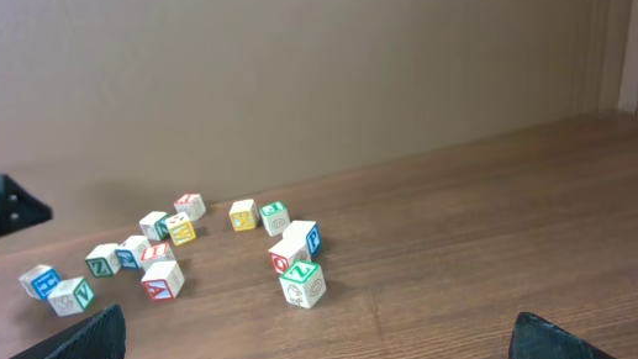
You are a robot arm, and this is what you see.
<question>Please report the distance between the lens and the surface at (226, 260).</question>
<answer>485 millimetres</answer>
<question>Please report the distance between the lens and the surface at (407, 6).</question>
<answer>556 millimetres</answer>
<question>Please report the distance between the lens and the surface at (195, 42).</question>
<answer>546 millimetres</answer>
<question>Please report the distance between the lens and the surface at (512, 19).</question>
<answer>579 millimetres</answer>
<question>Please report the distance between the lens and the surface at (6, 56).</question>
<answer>528 millimetres</answer>
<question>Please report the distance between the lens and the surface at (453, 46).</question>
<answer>586 millimetres</answer>
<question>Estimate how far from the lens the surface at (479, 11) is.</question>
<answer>569 millimetres</answer>
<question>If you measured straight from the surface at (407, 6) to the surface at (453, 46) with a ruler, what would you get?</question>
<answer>91 millimetres</answer>
